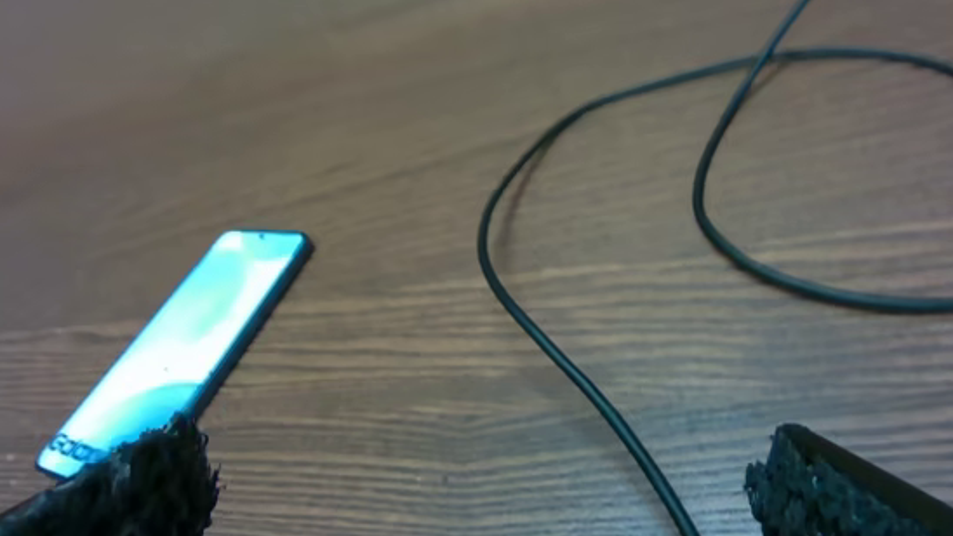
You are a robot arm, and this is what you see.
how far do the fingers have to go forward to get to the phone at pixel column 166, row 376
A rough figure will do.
approximately 16 centimeters

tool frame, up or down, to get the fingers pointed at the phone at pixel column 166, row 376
down

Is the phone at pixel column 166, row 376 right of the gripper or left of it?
left

